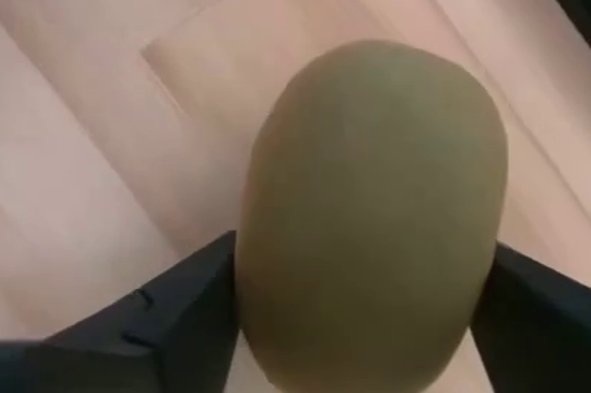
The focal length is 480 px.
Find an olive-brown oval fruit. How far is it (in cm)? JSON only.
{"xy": [377, 178], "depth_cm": 7.5}
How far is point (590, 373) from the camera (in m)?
0.064
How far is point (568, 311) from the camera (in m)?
0.069
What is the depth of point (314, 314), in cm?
7.8
